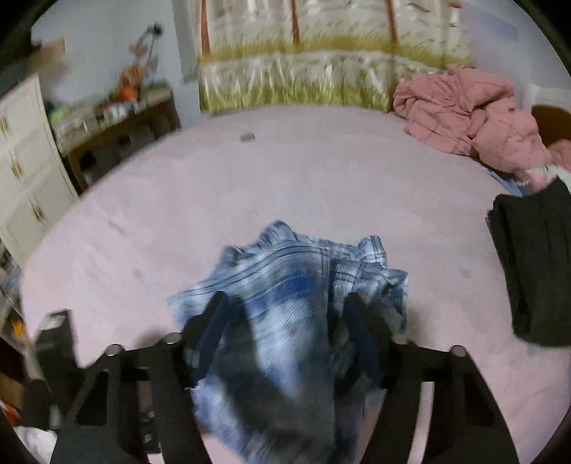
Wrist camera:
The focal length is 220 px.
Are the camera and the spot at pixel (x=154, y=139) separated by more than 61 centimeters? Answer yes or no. Yes.
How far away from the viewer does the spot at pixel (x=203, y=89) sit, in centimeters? 104.3 centimeters.
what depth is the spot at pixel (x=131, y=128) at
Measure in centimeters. 111.8 centimeters.
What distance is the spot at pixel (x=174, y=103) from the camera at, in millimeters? 1327 millimeters.
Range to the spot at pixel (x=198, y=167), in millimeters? 570 millimeters.
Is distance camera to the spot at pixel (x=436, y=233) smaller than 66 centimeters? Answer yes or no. Yes.
